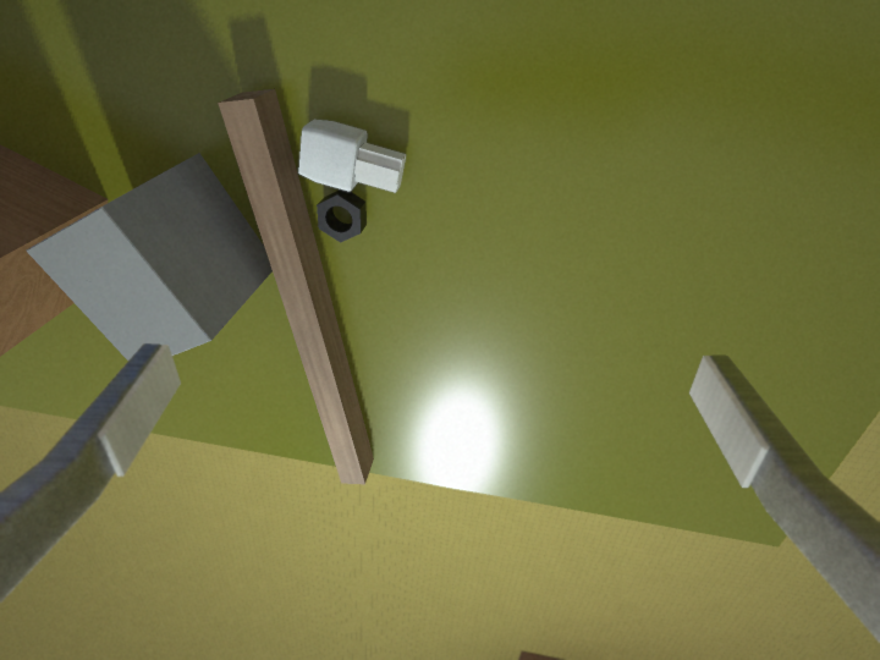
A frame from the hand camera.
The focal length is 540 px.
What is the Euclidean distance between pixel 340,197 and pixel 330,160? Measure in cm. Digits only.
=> 1.6
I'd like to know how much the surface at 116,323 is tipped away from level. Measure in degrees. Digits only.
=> 0
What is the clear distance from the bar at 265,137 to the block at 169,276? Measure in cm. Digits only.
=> 0.7
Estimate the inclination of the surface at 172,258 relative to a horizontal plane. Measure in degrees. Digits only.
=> 90
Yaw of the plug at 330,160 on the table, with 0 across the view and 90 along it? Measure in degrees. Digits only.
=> 13
